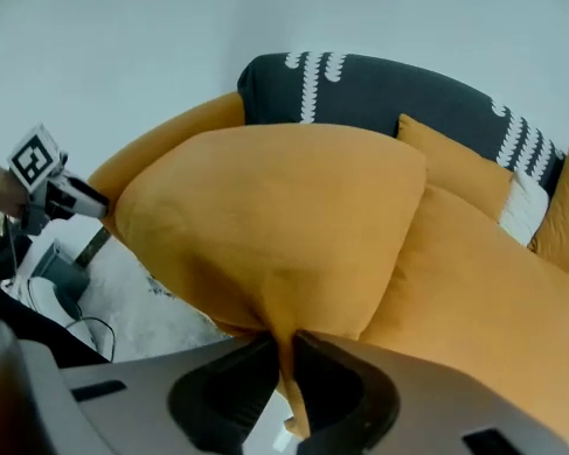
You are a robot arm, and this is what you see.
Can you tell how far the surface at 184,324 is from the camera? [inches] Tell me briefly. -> 22.5 inches.
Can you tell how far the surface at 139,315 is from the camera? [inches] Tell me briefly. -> 23.1 inches.
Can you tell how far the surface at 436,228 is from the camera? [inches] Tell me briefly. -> 6.9 inches.
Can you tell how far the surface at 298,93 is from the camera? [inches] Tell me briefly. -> 18.8 inches.
